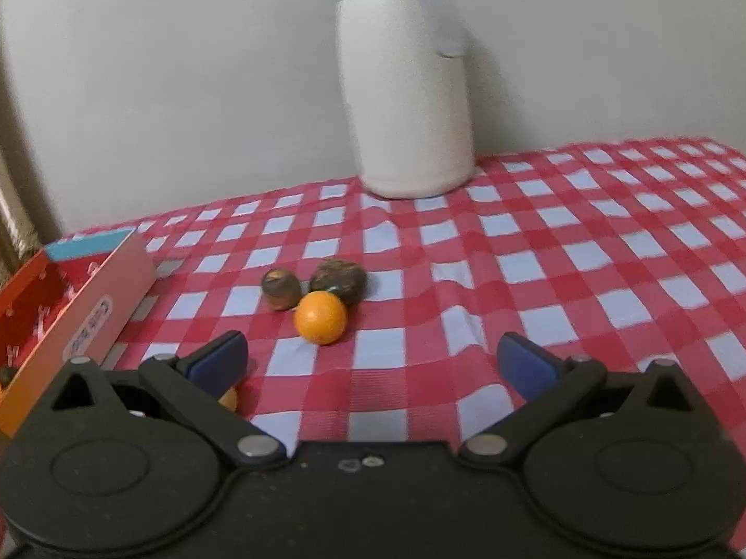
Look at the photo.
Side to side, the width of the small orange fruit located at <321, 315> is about 3.2 centimeters.
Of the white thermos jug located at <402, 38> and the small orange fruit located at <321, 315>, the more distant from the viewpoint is the white thermos jug.
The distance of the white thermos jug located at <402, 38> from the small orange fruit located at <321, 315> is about 24.6 centimeters.
